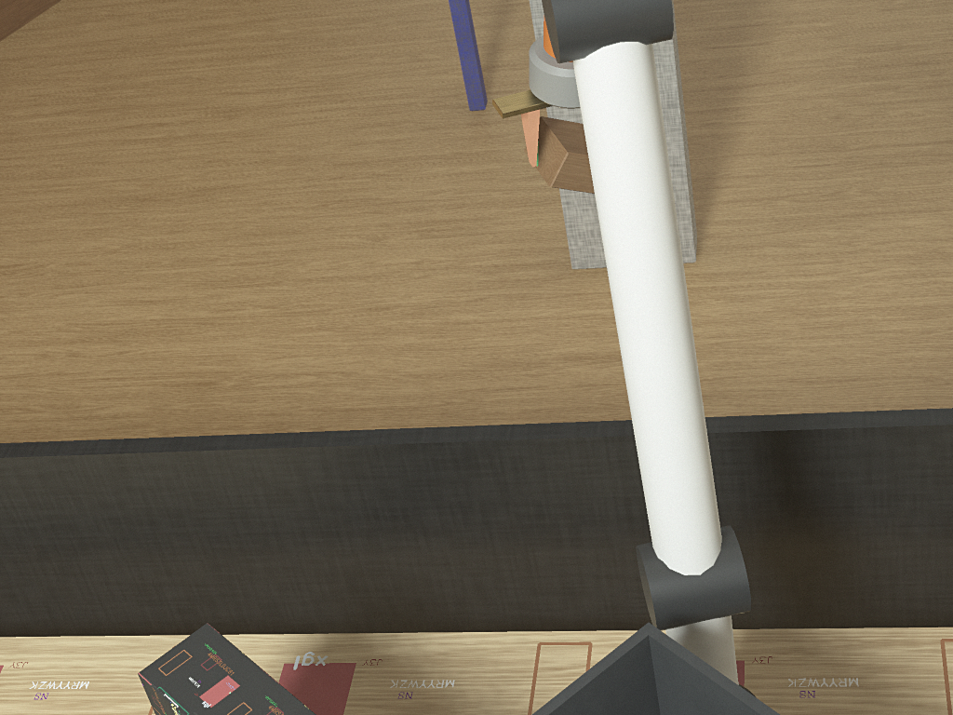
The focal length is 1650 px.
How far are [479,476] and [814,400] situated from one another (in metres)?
1.21

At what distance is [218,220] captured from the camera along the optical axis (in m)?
3.20

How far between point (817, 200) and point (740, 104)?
38.1 centimetres

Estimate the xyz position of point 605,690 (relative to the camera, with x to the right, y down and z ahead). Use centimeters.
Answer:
(8.4, 21.6, 107.4)

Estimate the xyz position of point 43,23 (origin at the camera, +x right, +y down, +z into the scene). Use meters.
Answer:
(-1.069, -0.823, 4.074)

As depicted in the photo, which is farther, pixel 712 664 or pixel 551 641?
pixel 551 641

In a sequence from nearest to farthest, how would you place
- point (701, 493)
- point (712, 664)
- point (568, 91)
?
point (701, 493), point (712, 664), point (568, 91)

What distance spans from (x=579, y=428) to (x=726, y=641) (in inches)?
10.17

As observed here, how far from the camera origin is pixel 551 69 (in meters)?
1.33

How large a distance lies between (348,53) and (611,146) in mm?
2767

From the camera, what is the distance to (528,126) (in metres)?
1.37

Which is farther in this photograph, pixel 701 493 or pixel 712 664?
pixel 712 664

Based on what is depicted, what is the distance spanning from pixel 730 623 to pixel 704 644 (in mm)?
26

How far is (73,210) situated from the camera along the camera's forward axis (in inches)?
130.91

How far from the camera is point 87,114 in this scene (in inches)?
143.62

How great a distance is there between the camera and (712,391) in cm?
255.8

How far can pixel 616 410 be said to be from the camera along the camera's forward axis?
2561 mm

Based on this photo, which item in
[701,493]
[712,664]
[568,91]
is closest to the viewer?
[701,493]

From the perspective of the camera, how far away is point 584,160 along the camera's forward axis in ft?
4.57

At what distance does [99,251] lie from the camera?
318.5 centimetres

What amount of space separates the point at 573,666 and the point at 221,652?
0.33 m

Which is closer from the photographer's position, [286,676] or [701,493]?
[701,493]

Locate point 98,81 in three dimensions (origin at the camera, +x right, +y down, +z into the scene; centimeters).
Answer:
(-86.4, -63.0, 377.0)
